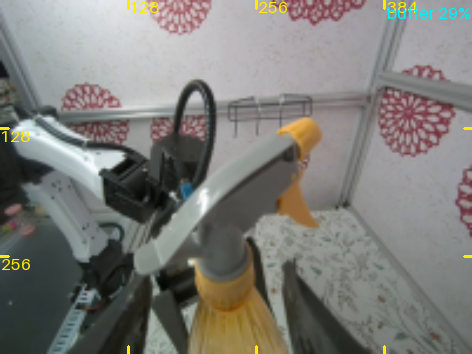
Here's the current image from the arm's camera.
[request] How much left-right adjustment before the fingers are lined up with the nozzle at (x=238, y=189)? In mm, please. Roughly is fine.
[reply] 8 to the right
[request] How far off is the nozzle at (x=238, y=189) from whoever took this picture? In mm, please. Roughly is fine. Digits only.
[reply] 85
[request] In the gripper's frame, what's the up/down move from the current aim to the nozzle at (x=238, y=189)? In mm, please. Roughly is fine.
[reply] 42 up
